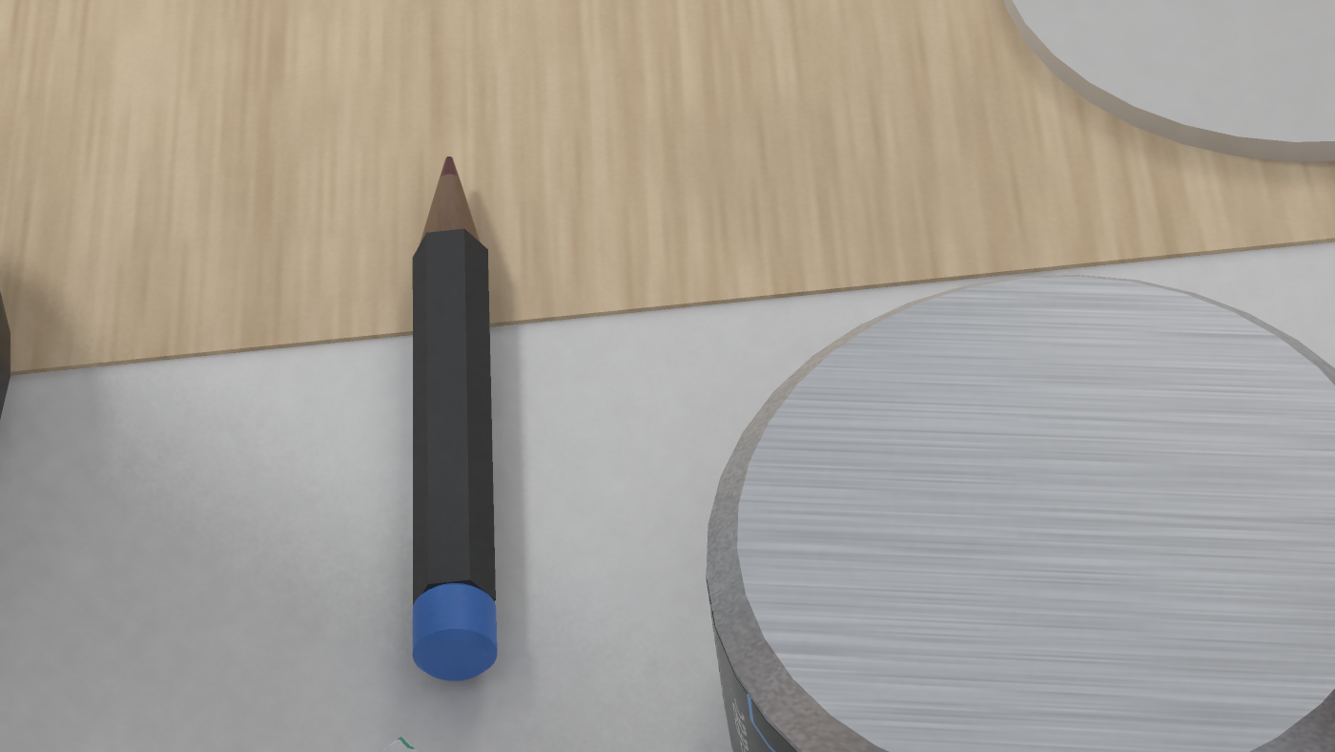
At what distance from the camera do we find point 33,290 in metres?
0.460

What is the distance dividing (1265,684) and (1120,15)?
0.146 m

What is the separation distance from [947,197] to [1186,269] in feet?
0.119

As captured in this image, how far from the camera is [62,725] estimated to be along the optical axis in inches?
16.10

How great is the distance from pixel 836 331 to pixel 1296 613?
100 mm

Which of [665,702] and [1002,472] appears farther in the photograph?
[665,702]

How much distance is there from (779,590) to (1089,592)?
0.036m

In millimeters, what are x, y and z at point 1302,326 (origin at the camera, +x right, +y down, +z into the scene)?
(87, -7, 433)

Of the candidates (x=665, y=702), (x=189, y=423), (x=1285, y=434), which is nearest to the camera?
(x=1285, y=434)

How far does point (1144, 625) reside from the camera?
14.18 inches

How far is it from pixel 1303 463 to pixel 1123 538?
24 mm

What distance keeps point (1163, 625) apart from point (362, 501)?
120 millimetres

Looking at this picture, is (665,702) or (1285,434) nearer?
(1285,434)

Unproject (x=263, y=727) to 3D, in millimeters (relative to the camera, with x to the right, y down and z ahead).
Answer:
(-52, 45, 406)

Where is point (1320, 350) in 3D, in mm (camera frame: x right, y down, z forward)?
(89, -3, 430)

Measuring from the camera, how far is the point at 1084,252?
1.460 ft

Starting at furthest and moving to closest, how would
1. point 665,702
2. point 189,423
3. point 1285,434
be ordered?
1. point 189,423
2. point 665,702
3. point 1285,434

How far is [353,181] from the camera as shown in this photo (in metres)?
0.468

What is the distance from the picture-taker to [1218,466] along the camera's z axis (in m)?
0.374

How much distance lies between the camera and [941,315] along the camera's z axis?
1.292 ft

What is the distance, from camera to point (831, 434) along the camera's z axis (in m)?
0.383

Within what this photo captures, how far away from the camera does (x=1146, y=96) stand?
0.458 m
